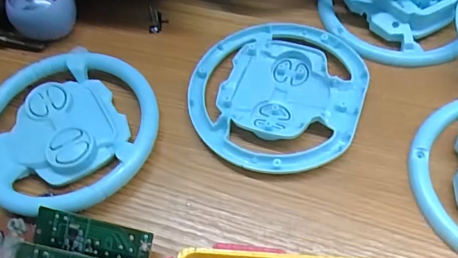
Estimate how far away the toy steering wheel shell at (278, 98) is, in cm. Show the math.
Endpoints: (186, 95), (366, 95)
True size ≈ 10.6 cm
Size in pixels = 366 - 186 = 180 px
Focal length ≈ 430 px
Distance from the camera = focal length * true size / size in pixels = 430 * 10.6 / 180 = 25.3 cm
